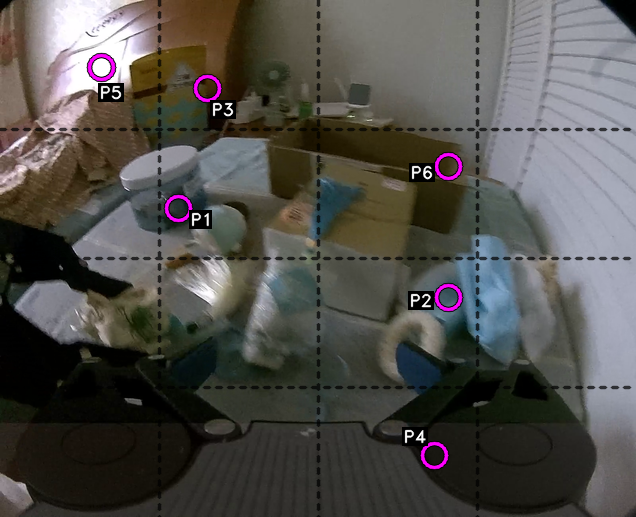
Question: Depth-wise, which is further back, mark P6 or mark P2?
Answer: mark P6

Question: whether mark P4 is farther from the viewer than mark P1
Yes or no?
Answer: No

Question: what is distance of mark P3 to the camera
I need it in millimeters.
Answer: 801

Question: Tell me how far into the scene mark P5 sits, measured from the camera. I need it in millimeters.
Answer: 916

